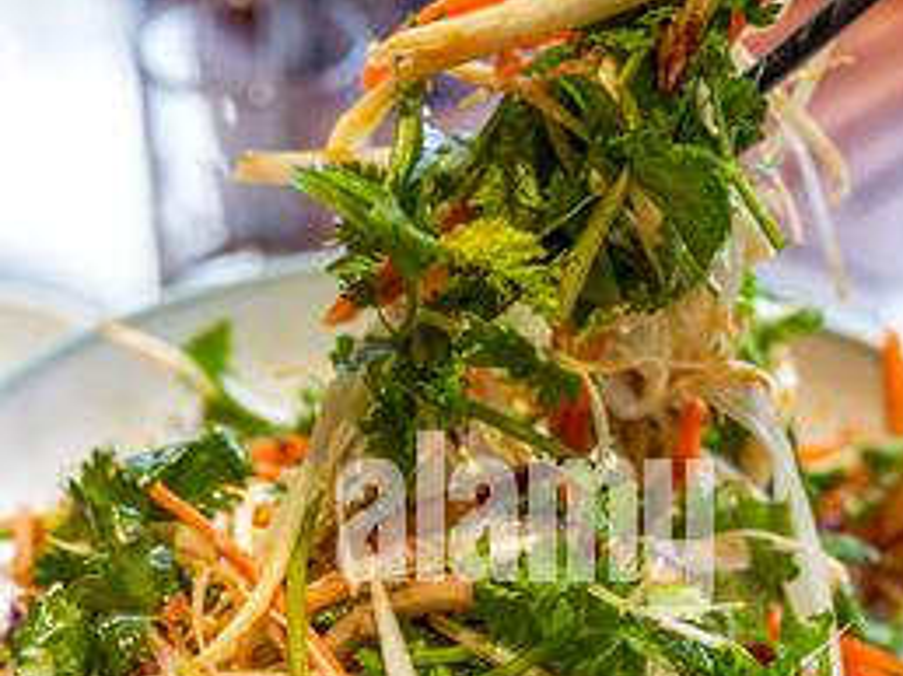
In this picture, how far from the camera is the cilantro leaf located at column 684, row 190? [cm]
62.9 cm.
